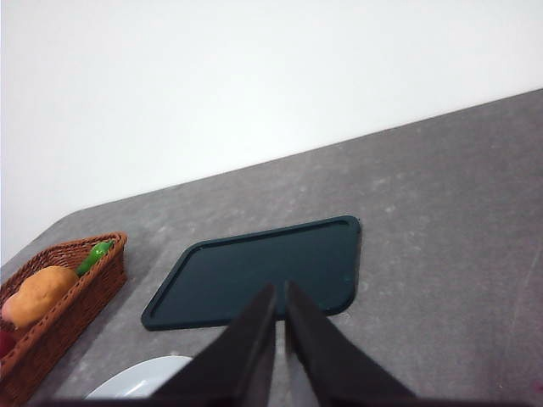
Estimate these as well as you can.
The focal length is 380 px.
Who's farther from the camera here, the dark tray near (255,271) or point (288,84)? Point (288,84)
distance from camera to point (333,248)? Approx. 18.0 inches
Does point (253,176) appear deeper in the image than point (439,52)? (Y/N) Y
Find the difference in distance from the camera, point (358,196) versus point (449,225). Approx. 4.8 inches
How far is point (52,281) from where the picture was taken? Approx. 20.3 inches
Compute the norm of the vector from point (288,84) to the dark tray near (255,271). Approx. 15.5 inches
